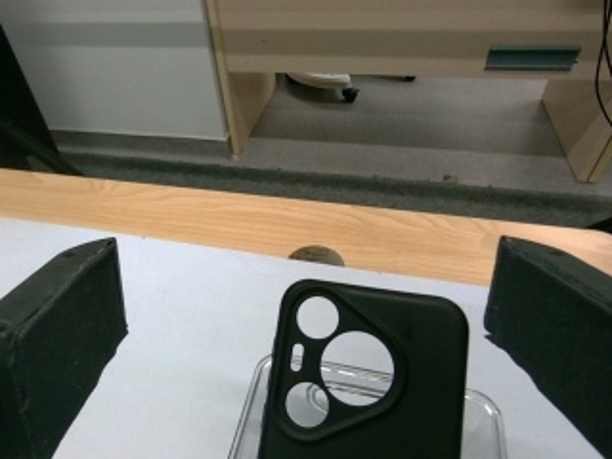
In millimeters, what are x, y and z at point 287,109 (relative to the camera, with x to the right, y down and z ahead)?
(-84, -529, 1839)

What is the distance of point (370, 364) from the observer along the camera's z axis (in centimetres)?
26.2

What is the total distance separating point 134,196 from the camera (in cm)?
42.9

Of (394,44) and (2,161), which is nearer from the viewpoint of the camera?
(394,44)

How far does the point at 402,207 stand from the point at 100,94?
1.155 m

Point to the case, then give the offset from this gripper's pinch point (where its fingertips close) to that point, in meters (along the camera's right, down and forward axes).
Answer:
(371, 373), offset (0.029, 0.055, 0.067)

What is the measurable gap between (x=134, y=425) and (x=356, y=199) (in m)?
1.199

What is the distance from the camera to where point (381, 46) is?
1226mm

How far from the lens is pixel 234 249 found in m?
0.367

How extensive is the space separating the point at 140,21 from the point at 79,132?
0.599m

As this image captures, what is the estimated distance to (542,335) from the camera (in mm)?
84

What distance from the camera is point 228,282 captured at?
31.4 centimetres

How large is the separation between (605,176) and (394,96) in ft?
2.789

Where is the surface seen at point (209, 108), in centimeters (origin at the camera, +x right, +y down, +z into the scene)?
(-34.2, -42.8, 143.7)

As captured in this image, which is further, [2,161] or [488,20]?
[2,161]

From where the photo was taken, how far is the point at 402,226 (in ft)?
1.250

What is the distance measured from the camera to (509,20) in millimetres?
1119

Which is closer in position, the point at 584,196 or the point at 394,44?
the point at 394,44
